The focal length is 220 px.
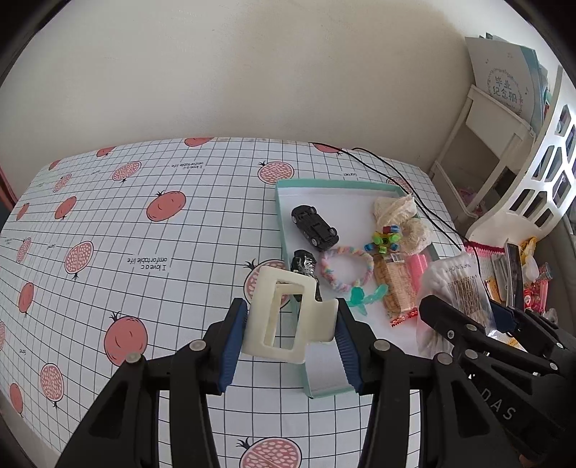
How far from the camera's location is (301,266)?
25.0 cm

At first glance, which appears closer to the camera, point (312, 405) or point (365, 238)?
point (312, 405)

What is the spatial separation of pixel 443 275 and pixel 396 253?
16.1cm

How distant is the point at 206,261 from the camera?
0.271m

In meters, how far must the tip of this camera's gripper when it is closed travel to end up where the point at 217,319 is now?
0.136

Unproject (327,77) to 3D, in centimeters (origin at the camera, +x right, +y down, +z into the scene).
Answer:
(9.1, -37.9, 37.8)

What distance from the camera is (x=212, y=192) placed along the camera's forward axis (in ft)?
1.115

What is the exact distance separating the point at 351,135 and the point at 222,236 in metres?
0.425

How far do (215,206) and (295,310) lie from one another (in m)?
0.196

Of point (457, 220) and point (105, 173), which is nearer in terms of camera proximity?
point (105, 173)

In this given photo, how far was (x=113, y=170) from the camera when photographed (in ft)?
1.182

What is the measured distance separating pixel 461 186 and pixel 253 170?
2.005 feet

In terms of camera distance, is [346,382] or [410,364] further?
[346,382]

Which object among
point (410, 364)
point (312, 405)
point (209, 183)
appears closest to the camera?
point (410, 364)

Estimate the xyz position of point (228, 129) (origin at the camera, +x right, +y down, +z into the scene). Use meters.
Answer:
(-0.147, -0.298, 0.486)

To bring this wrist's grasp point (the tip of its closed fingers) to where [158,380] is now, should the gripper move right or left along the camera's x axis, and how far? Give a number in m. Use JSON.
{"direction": "left", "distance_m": 0.047}

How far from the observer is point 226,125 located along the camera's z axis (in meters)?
0.479

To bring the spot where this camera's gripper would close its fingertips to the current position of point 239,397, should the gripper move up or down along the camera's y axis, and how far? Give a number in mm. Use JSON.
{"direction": "down", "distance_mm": 120}

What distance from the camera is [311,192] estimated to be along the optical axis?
0.346m

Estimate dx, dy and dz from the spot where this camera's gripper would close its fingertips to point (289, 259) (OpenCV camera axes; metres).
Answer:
(0.003, -0.020, 0.152)

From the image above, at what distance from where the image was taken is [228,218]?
0.313 meters

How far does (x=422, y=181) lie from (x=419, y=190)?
1.82 inches

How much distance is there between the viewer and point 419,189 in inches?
16.47

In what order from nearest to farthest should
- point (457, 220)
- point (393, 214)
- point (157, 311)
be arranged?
point (157, 311) → point (393, 214) → point (457, 220)

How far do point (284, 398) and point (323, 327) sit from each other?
0.485 feet

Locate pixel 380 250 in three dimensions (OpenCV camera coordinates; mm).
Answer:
(123, 4, 272)

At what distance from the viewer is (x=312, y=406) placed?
0.189m
